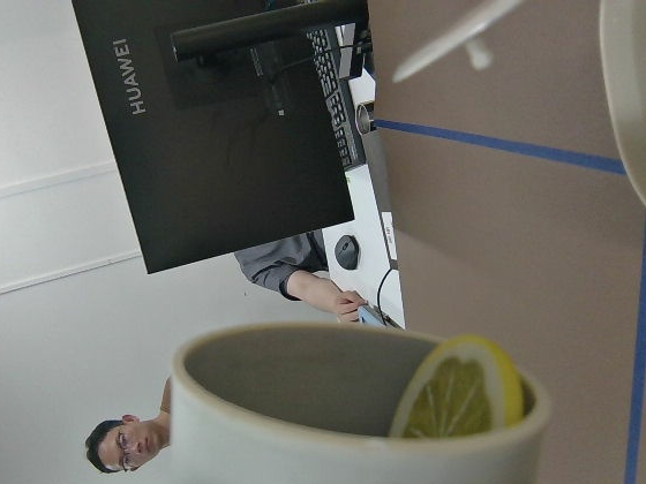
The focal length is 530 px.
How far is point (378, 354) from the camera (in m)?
0.160
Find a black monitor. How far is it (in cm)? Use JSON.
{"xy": [226, 150], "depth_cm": 76.5}
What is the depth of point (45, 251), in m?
2.527
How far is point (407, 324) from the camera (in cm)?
81.0
